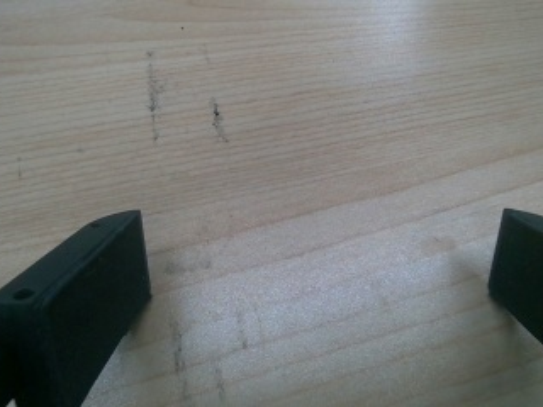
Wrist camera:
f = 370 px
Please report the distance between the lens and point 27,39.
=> 14.5 cm
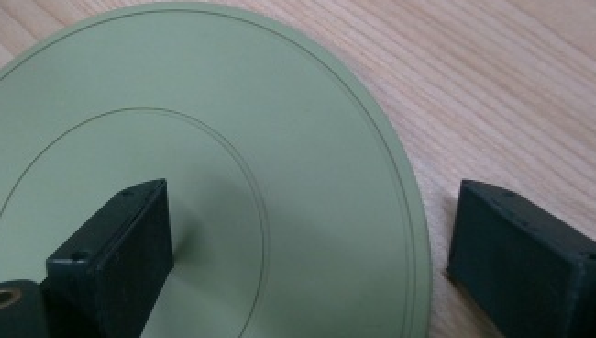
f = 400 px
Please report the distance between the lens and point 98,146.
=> 11.8 cm
